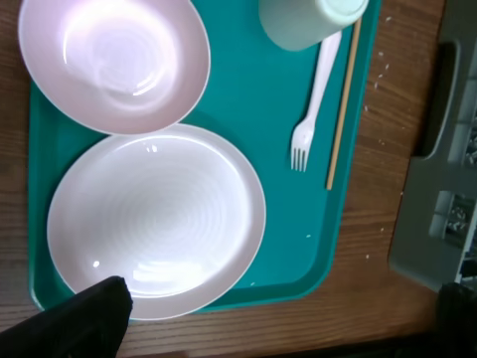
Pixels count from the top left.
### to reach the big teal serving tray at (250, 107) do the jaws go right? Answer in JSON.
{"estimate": false}

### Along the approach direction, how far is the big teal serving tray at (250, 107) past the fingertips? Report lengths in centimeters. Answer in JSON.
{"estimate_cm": 25.0}

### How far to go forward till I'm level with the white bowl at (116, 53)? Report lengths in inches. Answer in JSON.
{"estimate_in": 8.0}

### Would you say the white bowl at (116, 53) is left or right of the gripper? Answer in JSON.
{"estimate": "left"}

